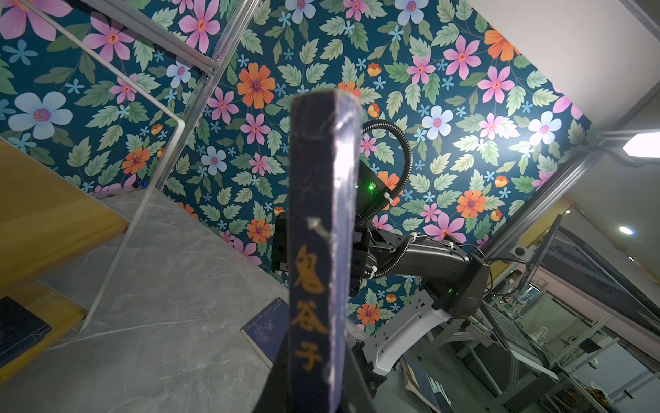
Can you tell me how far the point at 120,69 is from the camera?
1.538 feet

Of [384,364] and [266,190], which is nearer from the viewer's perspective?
[384,364]

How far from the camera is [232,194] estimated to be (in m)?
0.80

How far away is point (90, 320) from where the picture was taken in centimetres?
37.4

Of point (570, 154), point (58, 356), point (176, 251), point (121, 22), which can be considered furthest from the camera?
point (570, 154)

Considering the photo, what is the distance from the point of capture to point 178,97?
65.8 centimetres

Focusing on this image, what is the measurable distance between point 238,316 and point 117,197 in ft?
1.42

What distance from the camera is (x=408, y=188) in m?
0.74

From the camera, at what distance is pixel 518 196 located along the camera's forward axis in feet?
2.34

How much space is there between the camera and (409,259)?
0.38m

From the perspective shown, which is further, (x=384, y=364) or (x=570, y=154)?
(x=570, y=154)

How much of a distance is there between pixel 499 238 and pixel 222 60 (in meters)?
0.99

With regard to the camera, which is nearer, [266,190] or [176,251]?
[176,251]

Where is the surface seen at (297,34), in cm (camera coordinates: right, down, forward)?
(-5.5, -46.7, 66.0)

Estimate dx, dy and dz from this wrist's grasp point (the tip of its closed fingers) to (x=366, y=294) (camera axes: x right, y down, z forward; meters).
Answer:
(0.183, 0.242, 0.750)

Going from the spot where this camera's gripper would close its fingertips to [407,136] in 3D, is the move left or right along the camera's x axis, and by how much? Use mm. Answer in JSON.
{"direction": "right", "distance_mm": 278}

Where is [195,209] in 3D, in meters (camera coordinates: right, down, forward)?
(-0.430, 0.000, 0.817)

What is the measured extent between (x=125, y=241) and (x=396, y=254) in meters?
0.38

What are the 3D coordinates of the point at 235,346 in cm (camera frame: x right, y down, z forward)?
(-17.6, 28.0, 50.2)

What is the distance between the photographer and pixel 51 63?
36.7cm

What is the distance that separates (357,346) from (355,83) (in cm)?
67.1

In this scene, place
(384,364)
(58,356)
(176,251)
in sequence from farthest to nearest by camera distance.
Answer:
(176,251) > (384,364) > (58,356)

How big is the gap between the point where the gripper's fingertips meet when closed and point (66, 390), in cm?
42.6

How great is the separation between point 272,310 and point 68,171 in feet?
1.83

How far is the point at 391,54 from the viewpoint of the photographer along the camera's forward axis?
0.65 meters

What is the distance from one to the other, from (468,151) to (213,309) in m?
0.81

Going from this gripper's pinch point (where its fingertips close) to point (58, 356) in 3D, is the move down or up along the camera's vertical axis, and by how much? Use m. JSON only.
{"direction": "down", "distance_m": 0.142}
